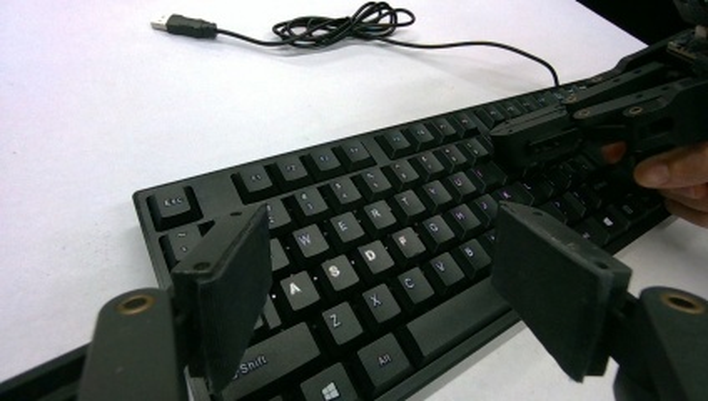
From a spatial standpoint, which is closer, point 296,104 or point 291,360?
point 291,360

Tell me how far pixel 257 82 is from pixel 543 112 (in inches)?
7.30

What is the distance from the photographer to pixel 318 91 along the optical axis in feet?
0.860

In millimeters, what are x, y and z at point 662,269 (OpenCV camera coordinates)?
(193, 43, 225)

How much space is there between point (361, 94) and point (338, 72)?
2.9 centimetres

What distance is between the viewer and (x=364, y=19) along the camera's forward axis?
0.328m

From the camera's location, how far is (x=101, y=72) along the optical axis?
227mm

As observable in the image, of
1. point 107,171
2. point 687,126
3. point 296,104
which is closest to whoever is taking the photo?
point 687,126

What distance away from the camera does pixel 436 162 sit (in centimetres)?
20.7

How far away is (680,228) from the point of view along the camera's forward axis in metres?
0.253

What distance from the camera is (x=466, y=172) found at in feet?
0.692

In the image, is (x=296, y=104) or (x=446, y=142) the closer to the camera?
(x=446, y=142)

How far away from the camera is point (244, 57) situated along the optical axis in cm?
26.9

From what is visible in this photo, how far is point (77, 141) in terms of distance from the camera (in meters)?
0.192

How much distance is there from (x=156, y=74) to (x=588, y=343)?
0.877ft

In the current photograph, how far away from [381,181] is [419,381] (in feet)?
0.313

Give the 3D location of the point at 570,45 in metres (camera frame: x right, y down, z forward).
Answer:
(0.244, -0.175, 0.406)
